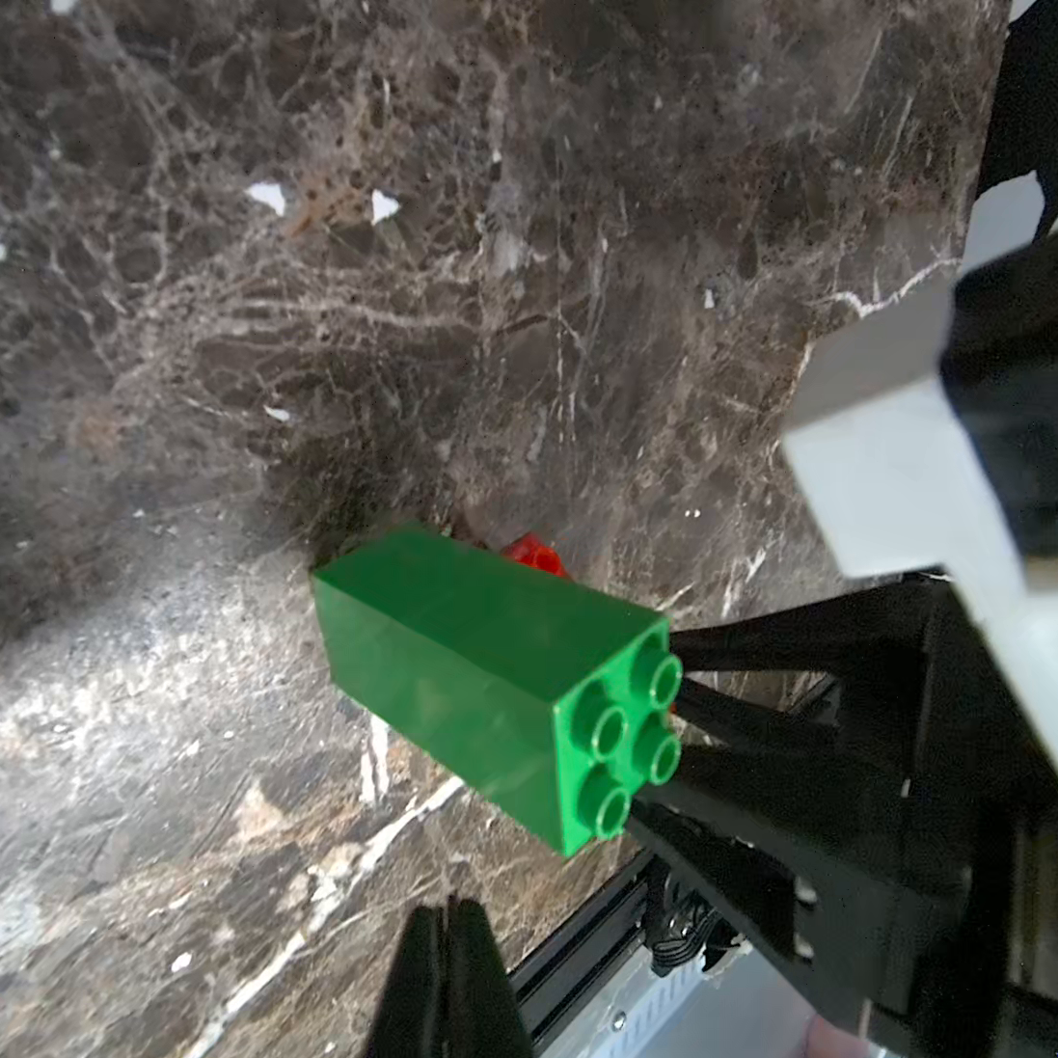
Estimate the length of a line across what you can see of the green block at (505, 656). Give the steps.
Physical size ≈ 4.4 cm
Edges: (431, 756), (563, 579)
Apparent size = sqrt((563 - 431)^2 + (756 - 579)^2) = 221 px
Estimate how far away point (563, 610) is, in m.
0.123
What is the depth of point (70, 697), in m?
0.128
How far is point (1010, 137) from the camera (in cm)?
44.0
